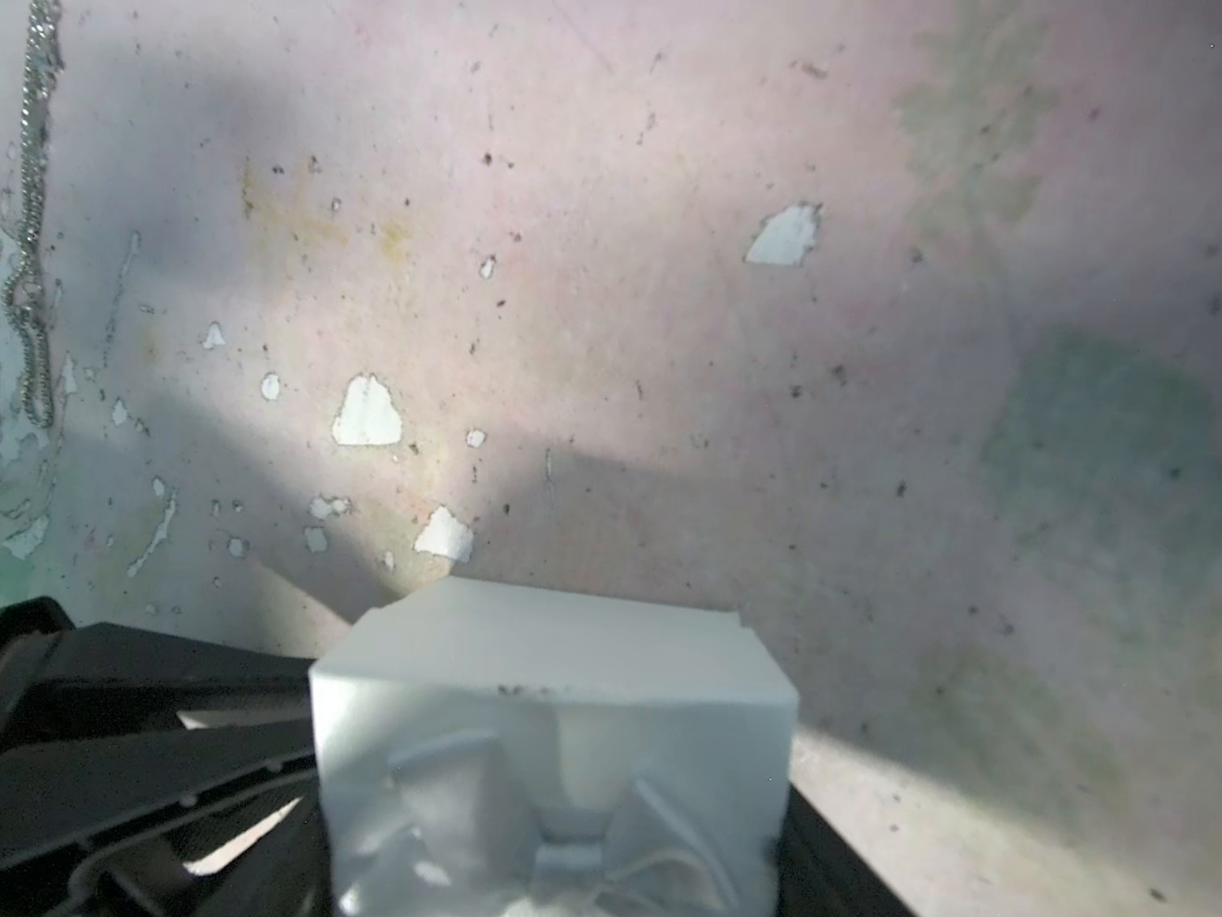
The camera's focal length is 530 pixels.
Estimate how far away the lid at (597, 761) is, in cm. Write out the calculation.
True size ≈ 6.5 cm
Edges: (316, 761), (789, 761)
Size in pixels = 789 − 316 = 473 px
Distance from the camera = focal length × true size ÷ size in pixels = 530 × 6.5 ÷ 473 = 7.3 cm
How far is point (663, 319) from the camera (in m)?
0.110
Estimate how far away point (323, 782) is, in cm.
7.7
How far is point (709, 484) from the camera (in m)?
0.111
